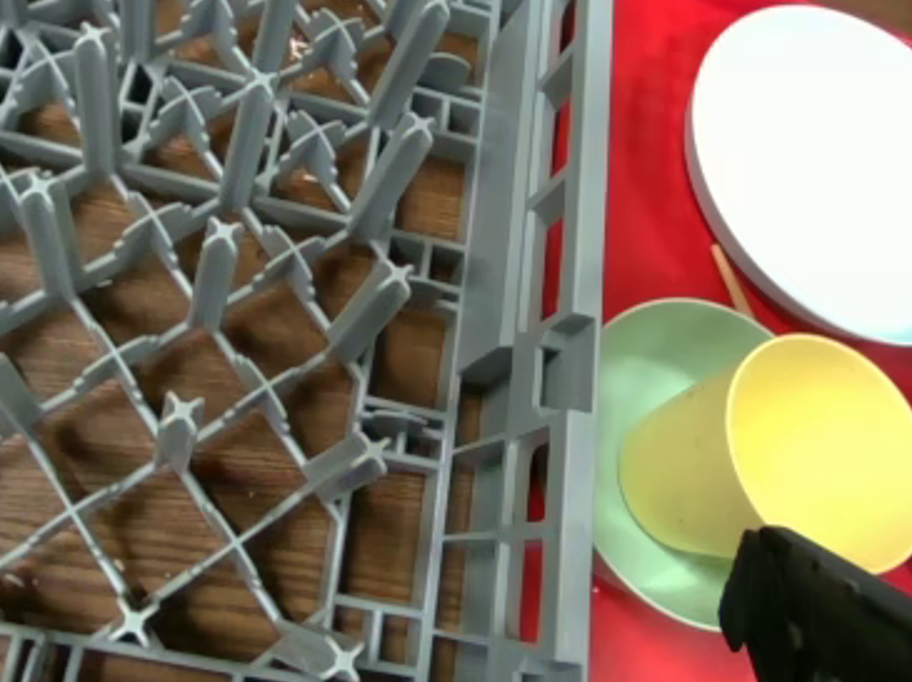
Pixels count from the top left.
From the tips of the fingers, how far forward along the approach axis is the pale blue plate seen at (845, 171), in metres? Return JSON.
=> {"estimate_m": 0.327}
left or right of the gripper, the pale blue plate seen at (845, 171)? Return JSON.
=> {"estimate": "right"}
